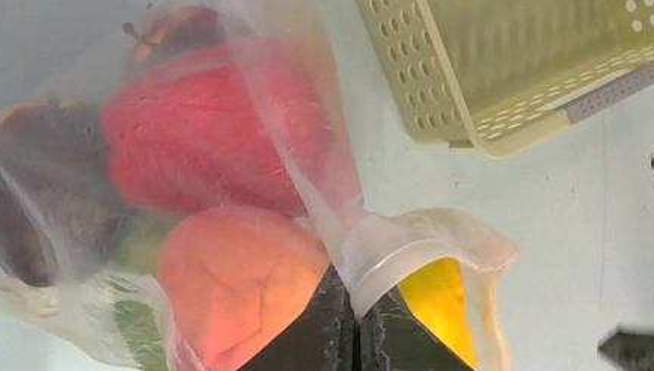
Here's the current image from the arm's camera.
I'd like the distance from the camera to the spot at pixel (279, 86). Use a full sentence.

From the lens, the spot at pixel (279, 86) is about 0.226 m away.

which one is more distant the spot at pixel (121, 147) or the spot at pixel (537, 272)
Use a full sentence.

Ranking the spot at pixel (121, 147) and the spot at pixel (537, 272) by depth, the farther comes out as the spot at pixel (537, 272).

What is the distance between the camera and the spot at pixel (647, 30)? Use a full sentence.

From where the picture was taken, the spot at pixel (647, 30) is about 0.452 m away.

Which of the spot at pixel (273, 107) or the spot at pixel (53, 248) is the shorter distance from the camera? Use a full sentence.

Of the spot at pixel (53, 248) and the spot at pixel (273, 107), the one nearer the lens is the spot at pixel (273, 107).

